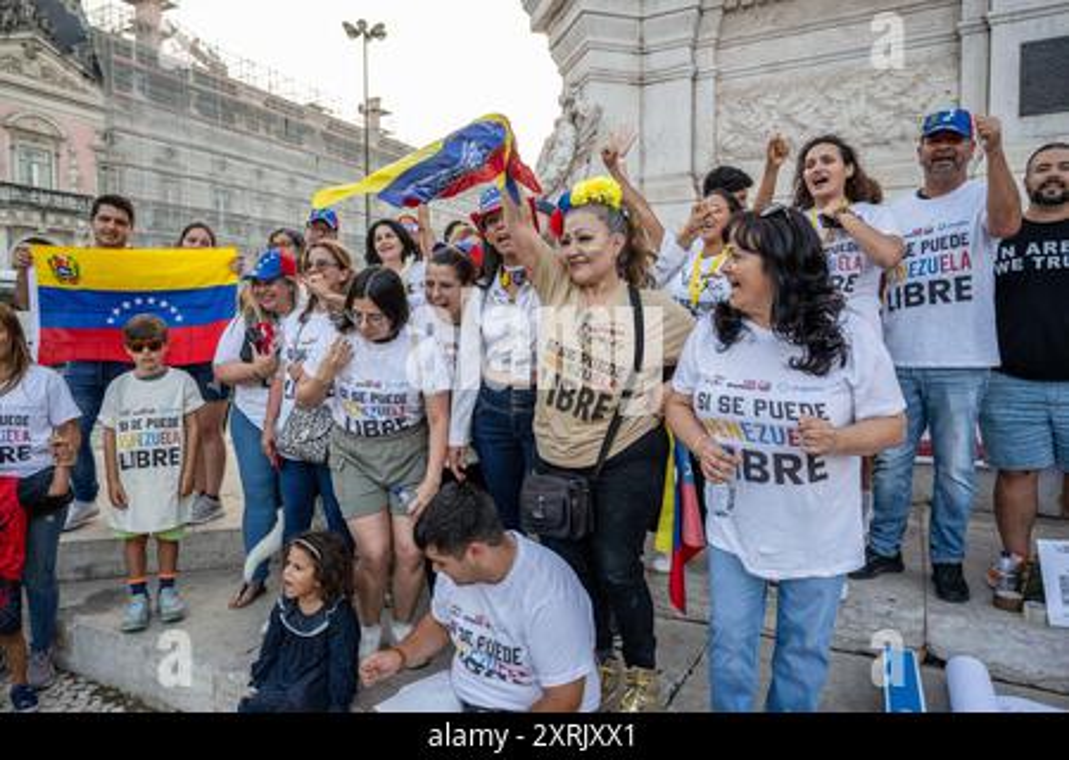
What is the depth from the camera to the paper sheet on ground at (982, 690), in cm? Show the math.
Opposite edges: (949, 707), (1068, 708)
True size across the view ≈ 38.2 cm
Size in pixels = √((1068 - 949)² + (708 - 707)²) = 119 px
Focal length ≈ 710 px
Depth = focal length · true size / size in pixels = 710 · 38.2 / 119 = 227.9 cm
